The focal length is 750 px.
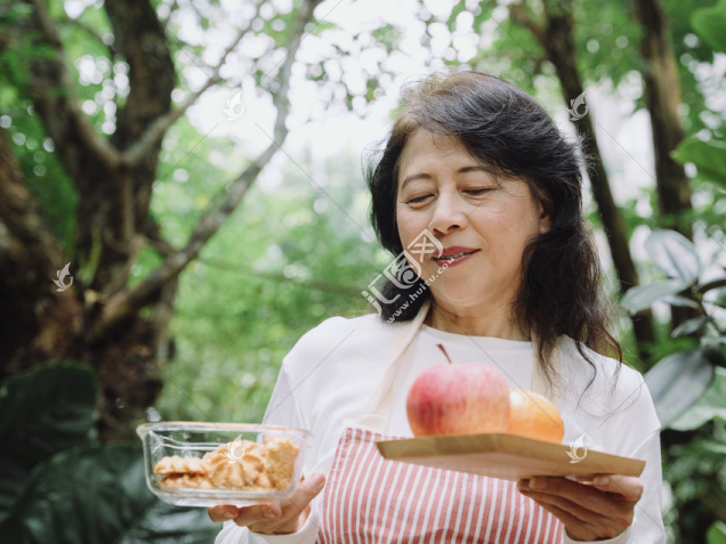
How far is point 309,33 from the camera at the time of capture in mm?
1428

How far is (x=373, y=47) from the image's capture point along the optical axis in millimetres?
1204

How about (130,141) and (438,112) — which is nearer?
(438,112)

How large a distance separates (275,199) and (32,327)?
5.10 feet

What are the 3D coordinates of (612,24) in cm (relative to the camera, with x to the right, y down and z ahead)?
(90, -90, 268)

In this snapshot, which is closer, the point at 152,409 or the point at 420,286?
the point at 420,286

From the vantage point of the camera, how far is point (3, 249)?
2034 mm

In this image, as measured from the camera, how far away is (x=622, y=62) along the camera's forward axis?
101 inches

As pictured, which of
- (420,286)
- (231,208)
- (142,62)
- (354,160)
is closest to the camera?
(420,286)

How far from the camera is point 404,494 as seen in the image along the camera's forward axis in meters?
0.91

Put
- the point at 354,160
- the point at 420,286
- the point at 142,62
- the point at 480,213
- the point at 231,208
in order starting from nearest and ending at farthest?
the point at 480,213 → the point at 420,286 → the point at 354,160 → the point at 231,208 → the point at 142,62

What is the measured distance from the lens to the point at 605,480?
2.39 ft

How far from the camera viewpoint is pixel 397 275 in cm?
104

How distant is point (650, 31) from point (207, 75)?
1447 mm

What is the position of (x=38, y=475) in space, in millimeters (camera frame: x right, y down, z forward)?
(-593, 372, 1416)

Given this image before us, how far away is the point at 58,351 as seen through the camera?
2.11m

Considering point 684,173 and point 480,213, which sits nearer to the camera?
point 480,213

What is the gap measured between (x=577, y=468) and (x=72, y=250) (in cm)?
198

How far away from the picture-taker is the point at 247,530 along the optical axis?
946 millimetres

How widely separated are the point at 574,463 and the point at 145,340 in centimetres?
187

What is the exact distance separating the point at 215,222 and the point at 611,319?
1.30m

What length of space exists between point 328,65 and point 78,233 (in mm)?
1402

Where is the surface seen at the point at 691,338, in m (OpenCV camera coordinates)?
(0.83, 0.17, 1.87)
